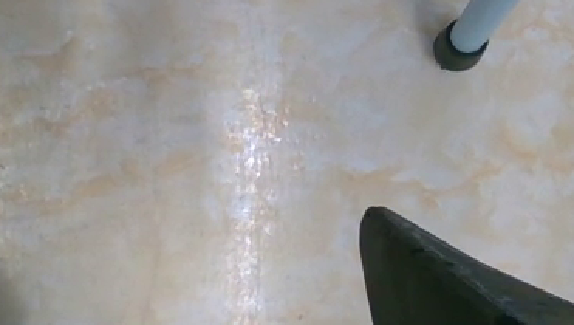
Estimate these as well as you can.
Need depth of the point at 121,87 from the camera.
The depth is 27.6 cm.
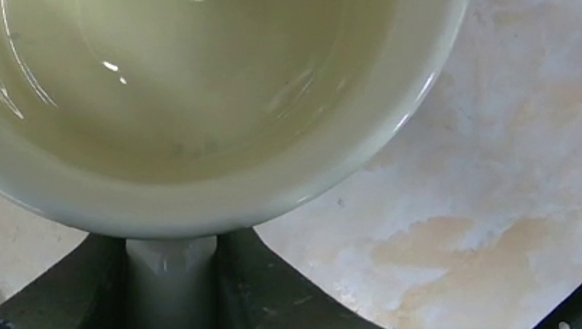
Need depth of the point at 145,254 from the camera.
The depth is 10.5 cm.
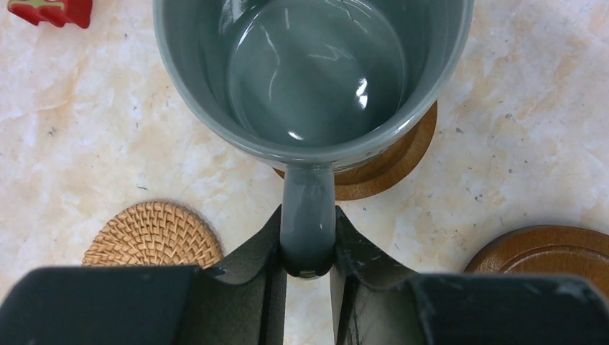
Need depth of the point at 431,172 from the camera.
The depth is 18.6 cm.
